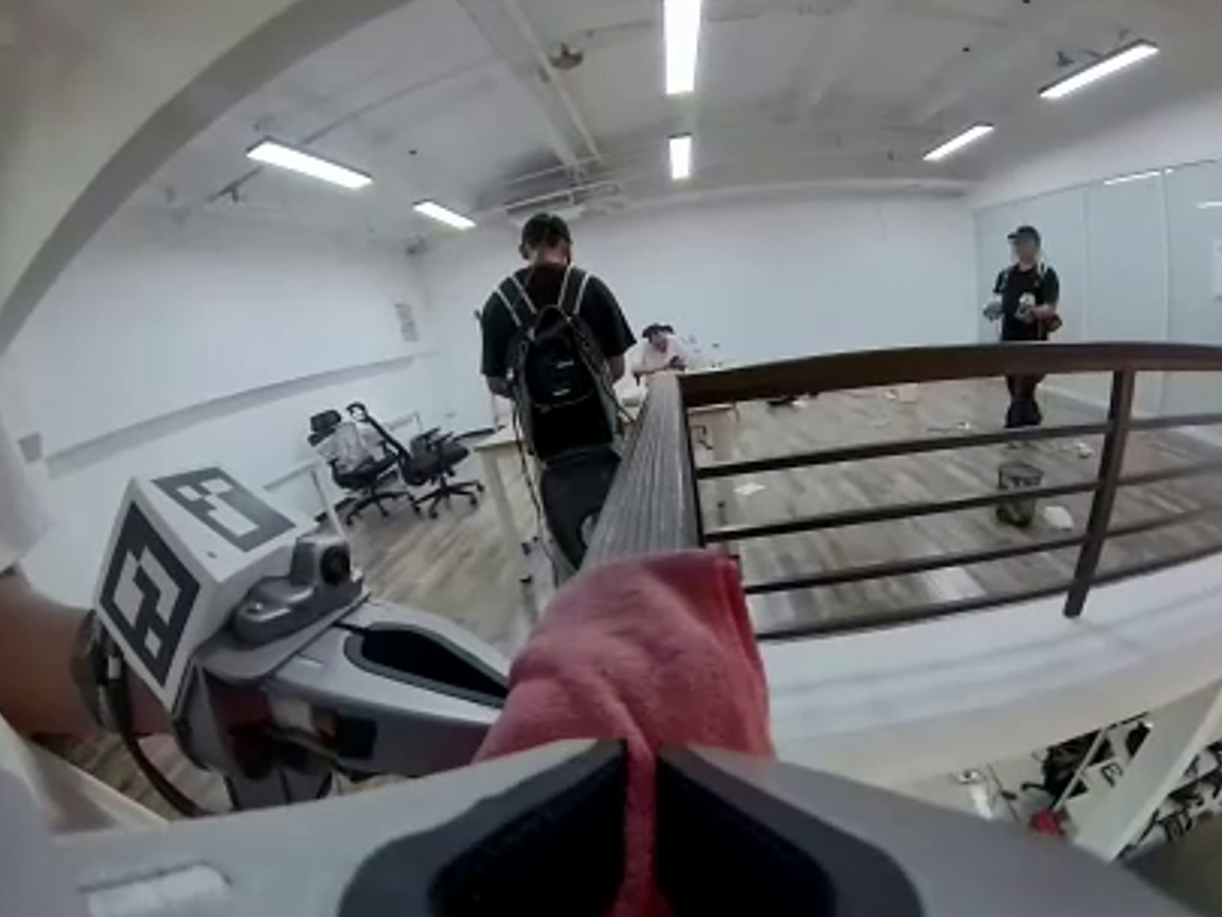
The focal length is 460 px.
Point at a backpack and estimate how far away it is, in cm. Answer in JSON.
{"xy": [556, 375], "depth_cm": 128.3}
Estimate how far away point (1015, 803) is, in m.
2.55
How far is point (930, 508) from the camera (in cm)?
102.8
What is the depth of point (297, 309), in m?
3.58
